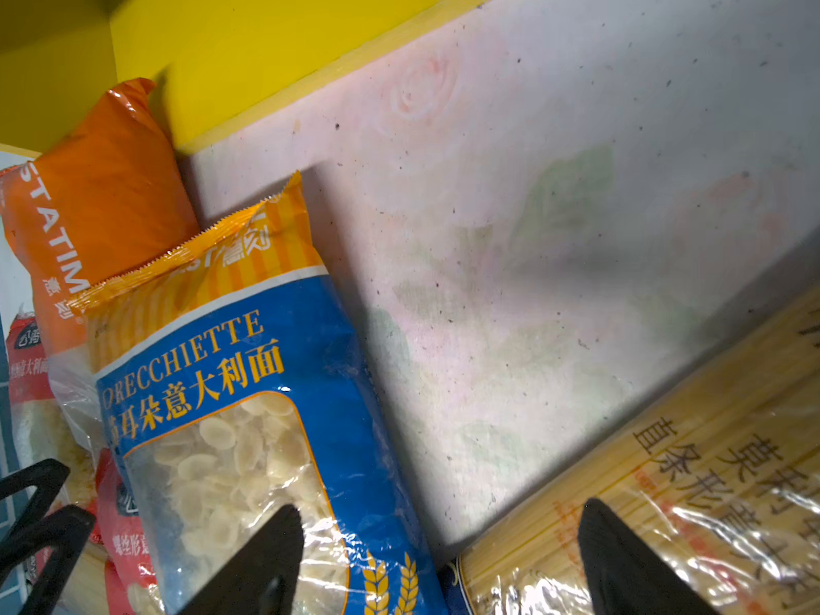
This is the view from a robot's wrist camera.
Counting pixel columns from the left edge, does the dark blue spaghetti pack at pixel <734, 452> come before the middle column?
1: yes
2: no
2
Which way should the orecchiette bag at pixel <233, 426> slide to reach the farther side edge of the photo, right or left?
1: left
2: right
2
